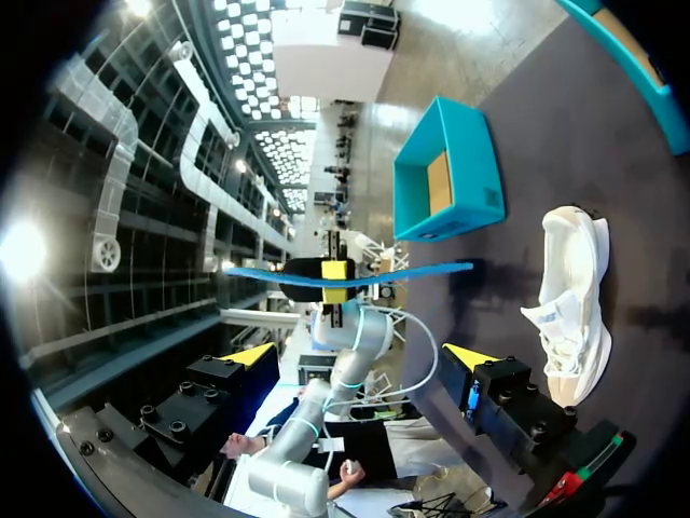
- please estimate depth for the surface at [439, 235]
Measure in m. Number only.
= 0.63
- Compute the depth of the surface at [270, 188] in camera coordinates. Measure in m. Number only.
= 8.15
- how far away is the surface at [190, 297] from the camera in this shot
Measure in m. Number only.
= 5.19
- Depth of the surface at [166, 277] from the viewer? Measure in m. Number only.
= 4.15
- Let me check the distance from the surface at [281, 188] to the surface at [190, 297]. Measure in m. Number only.
= 5.28
